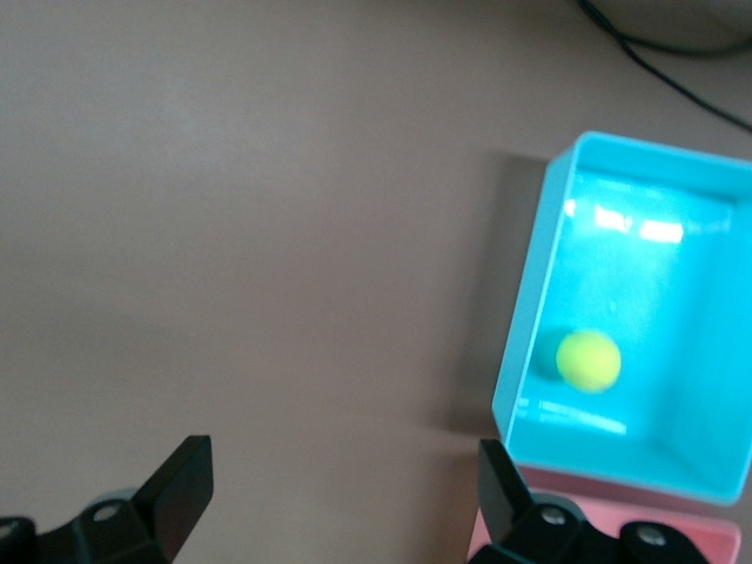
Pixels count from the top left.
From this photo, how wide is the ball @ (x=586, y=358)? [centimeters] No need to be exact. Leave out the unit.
6
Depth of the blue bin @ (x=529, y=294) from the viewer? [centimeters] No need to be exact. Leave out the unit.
47
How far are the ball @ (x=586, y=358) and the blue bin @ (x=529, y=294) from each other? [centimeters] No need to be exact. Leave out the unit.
9
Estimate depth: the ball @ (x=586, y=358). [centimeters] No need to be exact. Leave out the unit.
47
